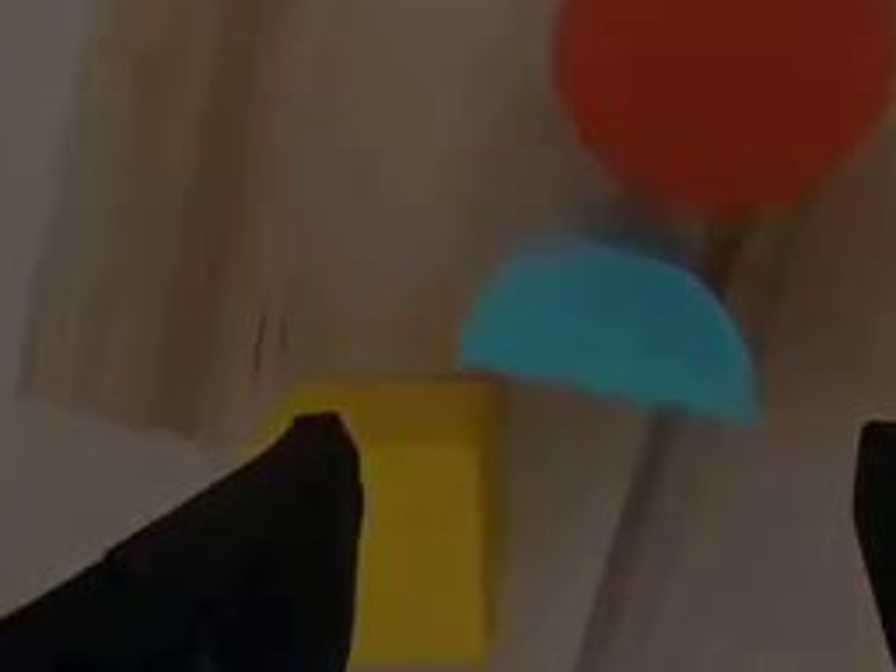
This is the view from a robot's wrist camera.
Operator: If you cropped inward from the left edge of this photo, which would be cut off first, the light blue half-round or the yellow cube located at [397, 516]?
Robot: The yellow cube.
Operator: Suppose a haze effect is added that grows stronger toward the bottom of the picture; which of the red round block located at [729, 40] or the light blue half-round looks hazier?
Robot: The light blue half-round.
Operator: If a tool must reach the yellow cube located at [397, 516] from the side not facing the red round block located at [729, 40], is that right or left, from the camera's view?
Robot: Left.
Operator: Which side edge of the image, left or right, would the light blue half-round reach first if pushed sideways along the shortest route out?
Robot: Right.
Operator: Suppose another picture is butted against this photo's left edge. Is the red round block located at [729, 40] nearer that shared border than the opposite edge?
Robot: No.
